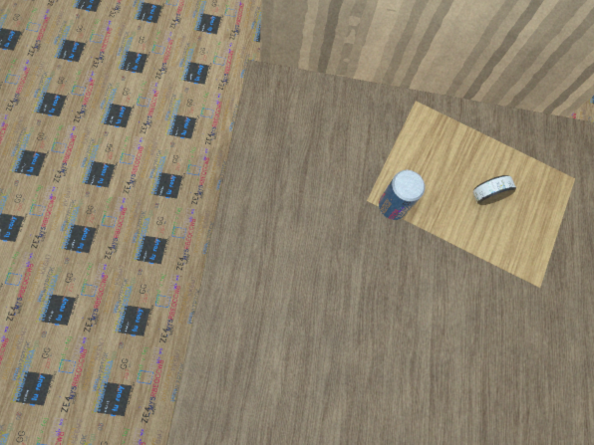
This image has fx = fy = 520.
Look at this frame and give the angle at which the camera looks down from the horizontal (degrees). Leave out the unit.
71

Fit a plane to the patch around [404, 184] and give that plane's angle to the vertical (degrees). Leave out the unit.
90

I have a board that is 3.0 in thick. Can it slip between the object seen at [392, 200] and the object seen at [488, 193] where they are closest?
Yes.

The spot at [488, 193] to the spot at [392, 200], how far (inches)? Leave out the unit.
8.4

